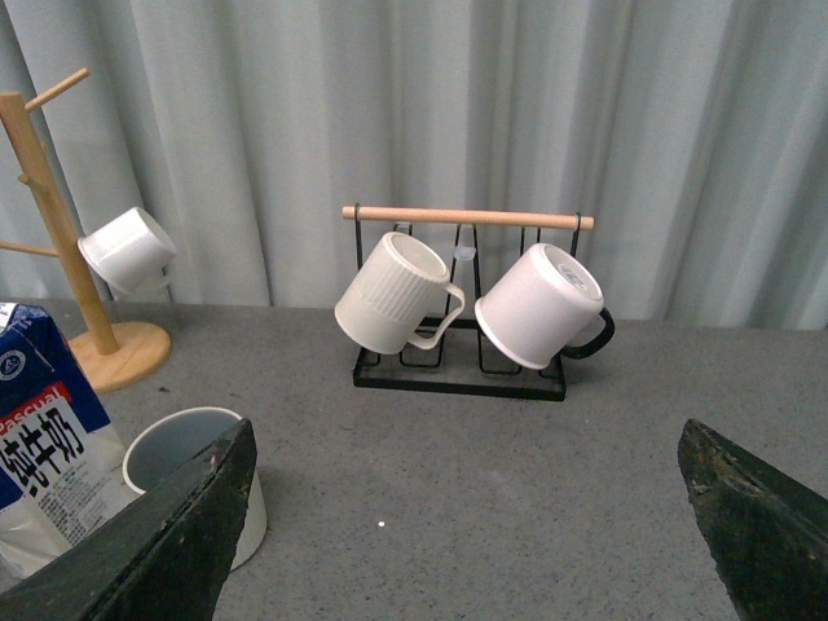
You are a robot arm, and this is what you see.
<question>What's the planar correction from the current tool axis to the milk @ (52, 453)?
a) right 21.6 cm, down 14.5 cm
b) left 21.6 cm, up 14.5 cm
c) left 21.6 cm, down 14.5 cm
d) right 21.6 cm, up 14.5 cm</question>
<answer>c) left 21.6 cm, down 14.5 cm</answer>
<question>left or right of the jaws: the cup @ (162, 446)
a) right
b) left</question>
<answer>b) left</answer>
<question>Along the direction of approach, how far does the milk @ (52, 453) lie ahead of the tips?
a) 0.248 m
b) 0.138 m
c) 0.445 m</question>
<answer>b) 0.138 m</answer>
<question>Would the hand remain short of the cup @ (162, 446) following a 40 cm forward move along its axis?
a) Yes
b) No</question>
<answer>b) No</answer>
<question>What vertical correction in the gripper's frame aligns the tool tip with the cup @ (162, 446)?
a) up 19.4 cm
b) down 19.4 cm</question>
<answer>b) down 19.4 cm</answer>
